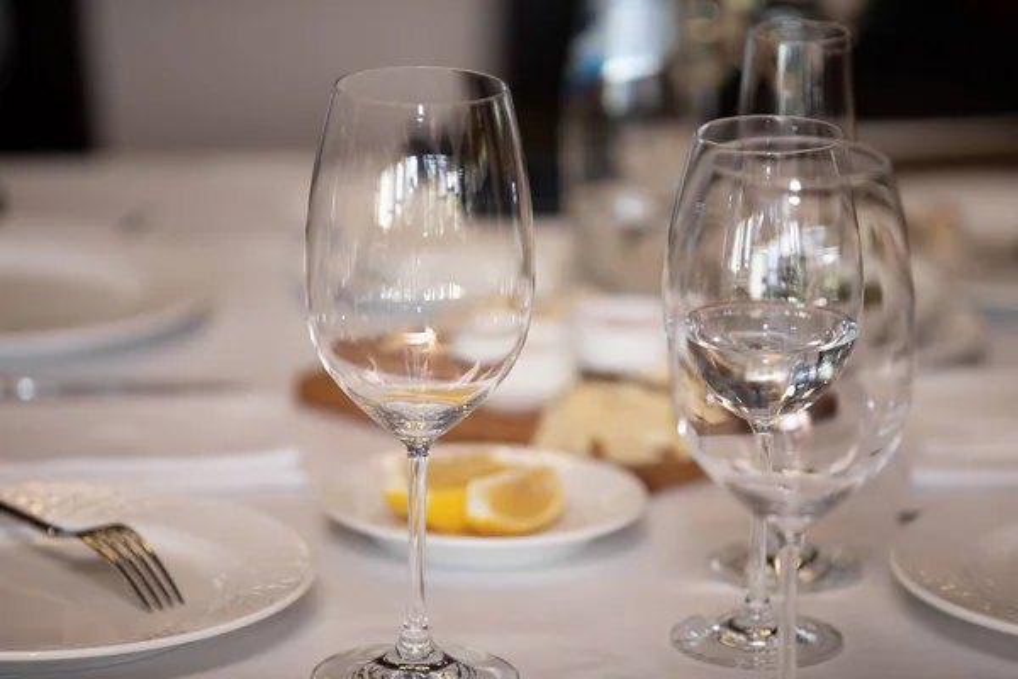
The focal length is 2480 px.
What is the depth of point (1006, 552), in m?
1.173
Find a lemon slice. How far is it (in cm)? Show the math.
Position in the image: (440, 488)
Opposite edges: (385, 501), (508, 467)
Span in pixels = √((508 - 385)² + (501 - 467)²) = 128 px
True span ≈ 6.1 cm
Depth = focal length · true span / span in pixels = 2480 · 6.1 / 128 = 118.2 cm
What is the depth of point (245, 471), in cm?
128.0
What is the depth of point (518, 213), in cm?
102.2
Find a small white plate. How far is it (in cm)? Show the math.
Position in the image: (565, 537)
Opposite edges: (324, 510), (643, 510)
Span in pixels = 643 - 324 = 319 px
True span ≈ 15.6 cm
Depth = focal length · true span / span in pixels = 2480 · 15.6 / 319 = 121.3 cm
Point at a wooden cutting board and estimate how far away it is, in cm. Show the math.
Position in the image: (491, 430)
Opposite edges: (297, 386), (701, 477)
Span in pixels = √((701 - 297)² + (477 - 386)²) = 414 px
True span ≈ 23.3 cm
Depth = focal length · true span / span in pixels = 2480 · 23.3 / 414 = 139.6 cm
